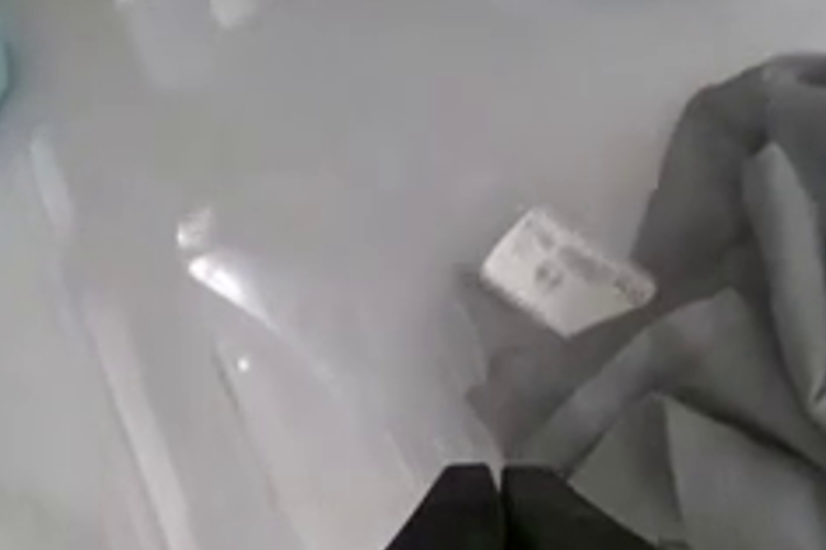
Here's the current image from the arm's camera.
Which is the smaller physical object here, the small white tag or the grey cloth at (824, 418)?
1) the grey cloth
2) the small white tag
2
i want the small white tag at (575, 285) where the grey cloth at (824, 418) is. how far left/right, up/down and forward/back in camera terms?
1) right by 0.05 metres, down by 0.04 metres, back by 0.09 metres
2) left by 0.05 metres, down by 0.04 metres, back by 0.09 metres
3) left by 0.05 metres, up by 0.04 metres, back by 0.09 metres
4) right by 0.05 metres, up by 0.04 metres, back by 0.09 metres
1
